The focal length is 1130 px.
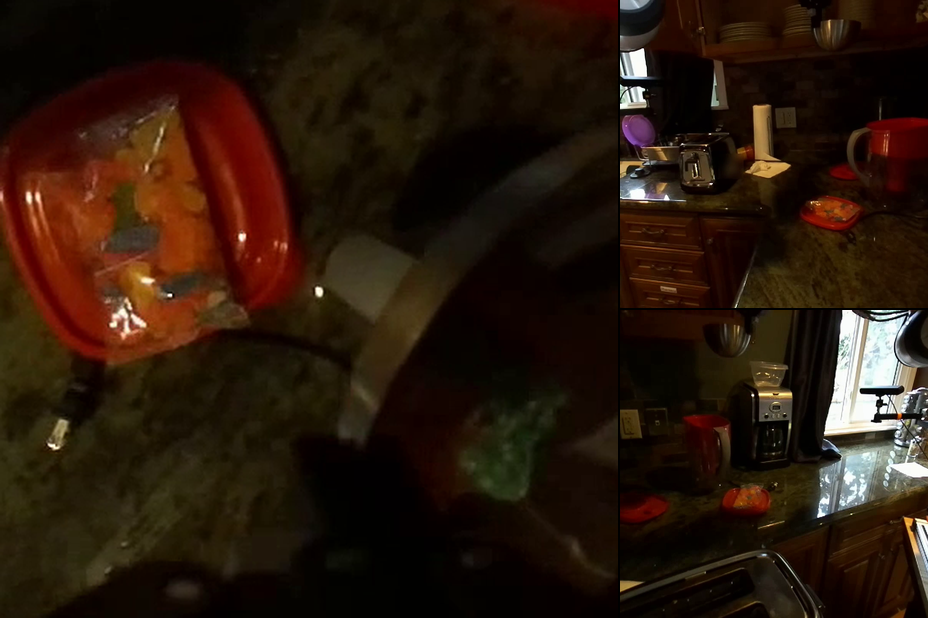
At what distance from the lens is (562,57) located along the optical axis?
27.21 inches

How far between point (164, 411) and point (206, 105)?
0.181m

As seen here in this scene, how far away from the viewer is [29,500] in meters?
0.664

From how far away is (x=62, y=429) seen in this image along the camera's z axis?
2.158 feet

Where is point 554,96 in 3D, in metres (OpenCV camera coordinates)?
(0.138, -0.121, 0.695)

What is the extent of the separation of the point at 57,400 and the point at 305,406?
0.151 metres

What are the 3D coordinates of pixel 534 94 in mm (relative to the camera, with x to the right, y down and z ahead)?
(126, -122, 691)

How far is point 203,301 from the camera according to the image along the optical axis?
63.4 cm

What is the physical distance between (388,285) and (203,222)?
194mm

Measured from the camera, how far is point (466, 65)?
67.8cm

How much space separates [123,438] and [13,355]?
0.084 meters

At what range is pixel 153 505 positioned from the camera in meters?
0.683

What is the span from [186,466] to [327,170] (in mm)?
196

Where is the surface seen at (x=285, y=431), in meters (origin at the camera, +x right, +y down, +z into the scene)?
(-0.016, 0.075, 0.695)

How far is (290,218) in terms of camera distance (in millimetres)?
657

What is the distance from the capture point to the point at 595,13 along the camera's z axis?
690 mm

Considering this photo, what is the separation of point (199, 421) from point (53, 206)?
158 mm

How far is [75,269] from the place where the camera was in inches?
24.84
